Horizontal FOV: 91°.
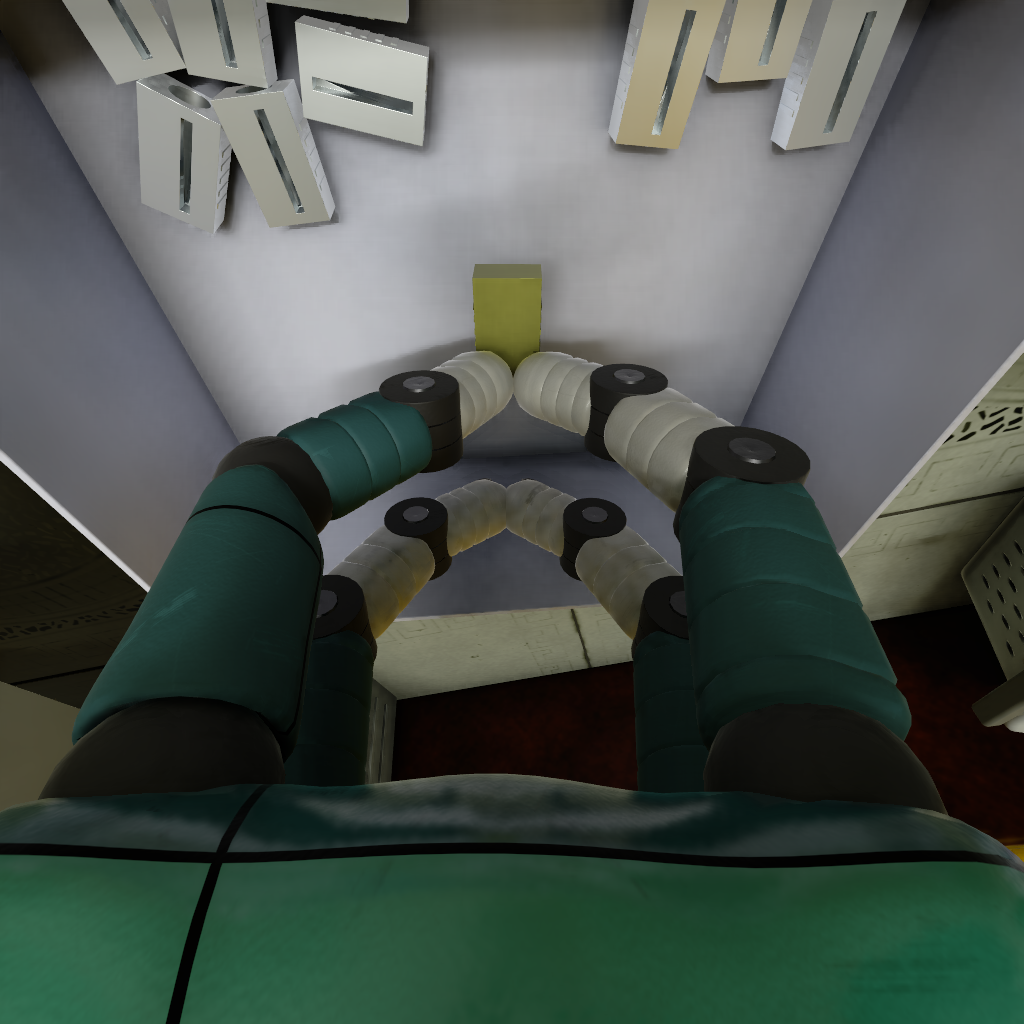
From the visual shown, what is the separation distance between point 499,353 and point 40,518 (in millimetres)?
212

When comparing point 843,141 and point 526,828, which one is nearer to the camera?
point 526,828

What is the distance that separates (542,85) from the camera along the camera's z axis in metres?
0.109

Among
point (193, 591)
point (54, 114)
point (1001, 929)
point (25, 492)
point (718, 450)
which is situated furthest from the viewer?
point (25, 492)

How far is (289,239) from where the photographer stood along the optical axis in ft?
0.424

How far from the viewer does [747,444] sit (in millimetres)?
81

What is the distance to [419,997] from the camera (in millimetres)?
24

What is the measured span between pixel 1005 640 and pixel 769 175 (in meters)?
0.289

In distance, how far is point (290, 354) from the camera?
0.154 metres

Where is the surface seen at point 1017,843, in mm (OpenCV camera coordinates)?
(266, 174, 263)

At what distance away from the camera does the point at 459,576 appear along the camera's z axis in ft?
0.525

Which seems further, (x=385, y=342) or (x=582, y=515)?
(x=385, y=342)

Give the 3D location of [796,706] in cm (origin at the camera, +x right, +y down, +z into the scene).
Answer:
(2.6, 1.8, 4.6)

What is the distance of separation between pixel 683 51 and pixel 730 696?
0.398ft

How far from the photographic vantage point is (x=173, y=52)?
0.310 ft

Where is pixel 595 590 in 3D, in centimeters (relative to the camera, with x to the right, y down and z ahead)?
(2.0, 1.9, 11.9)

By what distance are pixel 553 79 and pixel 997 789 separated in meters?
0.397

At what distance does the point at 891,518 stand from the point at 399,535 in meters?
0.255

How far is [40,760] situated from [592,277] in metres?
0.211

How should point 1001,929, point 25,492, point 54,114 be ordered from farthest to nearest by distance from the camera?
point 25,492 > point 54,114 > point 1001,929

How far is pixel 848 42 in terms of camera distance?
10.0 centimetres

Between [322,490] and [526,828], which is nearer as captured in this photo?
[526,828]

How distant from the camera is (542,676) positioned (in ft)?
1.240
